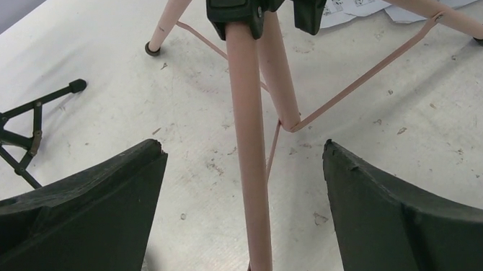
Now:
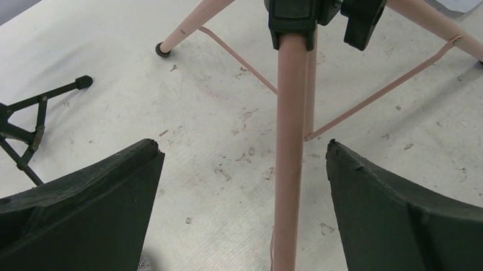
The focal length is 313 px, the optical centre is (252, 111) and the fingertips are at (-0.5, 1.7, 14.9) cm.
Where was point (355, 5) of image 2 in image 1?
out of view
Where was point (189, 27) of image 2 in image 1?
[166, 24]
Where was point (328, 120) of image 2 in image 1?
[316, 108]
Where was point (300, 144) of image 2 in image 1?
[262, 133]
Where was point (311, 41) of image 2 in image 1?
[255, 29]
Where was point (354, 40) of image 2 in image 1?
[304, 25]
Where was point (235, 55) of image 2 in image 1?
[216, 49]
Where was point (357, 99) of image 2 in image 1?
[347, 85]
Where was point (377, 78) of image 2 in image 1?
[368, 62]
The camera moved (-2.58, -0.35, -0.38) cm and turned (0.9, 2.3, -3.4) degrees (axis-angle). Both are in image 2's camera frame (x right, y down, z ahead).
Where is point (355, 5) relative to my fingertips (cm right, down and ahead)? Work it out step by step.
Match in image 1: out of view, so can't triangulate
Depth ~ 13.2 cm
Right of the camera = (x - centre x) * depth / focal length = (355 - 252) * 13.2 / 313 = 4.3 cm
Down from the camera = (y - centre y) * depth / focal length = (5 - 111) * 13.2 / 313 = -4.5 cm
Offset = (right, down, depth) - fingertips = (4.3, -4.5, 13.2) - (-0.5, 1.7, 14.9) = (4.8, -6.2, -1.7) cm
If I closed now, would that point be between the fingertips? no
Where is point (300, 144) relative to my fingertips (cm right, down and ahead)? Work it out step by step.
Match in image 1: (262, 133)
Lens distortion: small
With the camera's turn undone = (262, 133) rotated by (-0.9, -2.3, 3.4) degrees = (248, 138)
Shift in x = 248 - 300 = -52 px
Pixels from centre = 248 - 252 = -4 px
Depth = (focal length * move right - pixels from centre * move ahead) / shift = (313 * (-2.58) - (-4) * (-0.38)) / (-52) = (-807.54 - 1.52) / (-52) = -809.06 / (-52) = 15.6 cm
Right of the camera = (x - centre x) * depth / focal length = (300 - 252) * 15.6 / 313 = 2.4 cm
Down from the camera = (y - centre y) * depth / focal length = (144 - 111) * 15.6 / 313 = 1.6 cm
Offset = (right, down, depth) - fingertips = (2.4, 1.6, 15.6) - (-0.5, 1.7, 14.9) = (2.9, -0.1, 0.7) cm
If I closed now, would that point be between the fingertips? maybe
